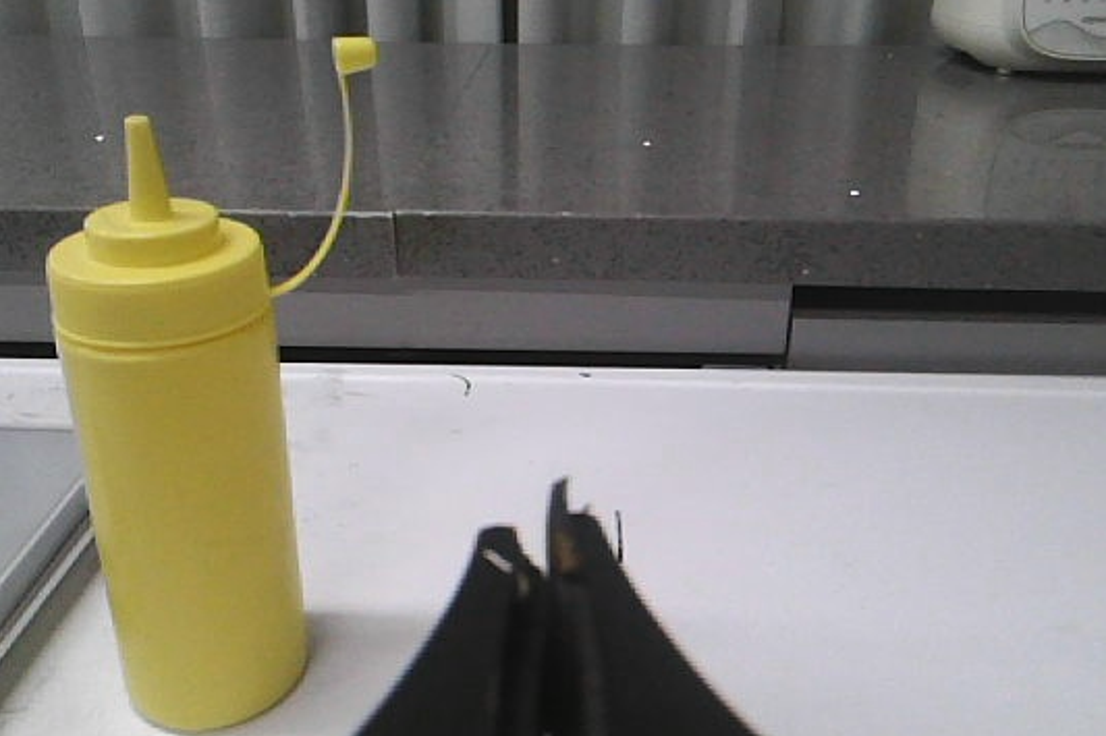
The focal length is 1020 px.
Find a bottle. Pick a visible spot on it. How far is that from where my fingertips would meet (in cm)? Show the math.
Where the fingertips would meet: pixel (549, 600), depth ≈ 11.7 cm
Bottle: pixel (158, 291), depth ≈ 28.8 cm
Ahead = object depth - fingertip depth = 28.8 - 11.7 = 17.1 cm
Right of the fingertips ≈ -10.5 cm
Down from the fingertips ≈ -4.0 cm
Distance = √(ahead² + right² + down²) = √(17.1² + (-10.5)² + (-4.0)²) = 20.5 cm
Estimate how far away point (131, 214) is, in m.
0.30
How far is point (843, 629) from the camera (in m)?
0.40
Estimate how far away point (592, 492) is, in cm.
49.1
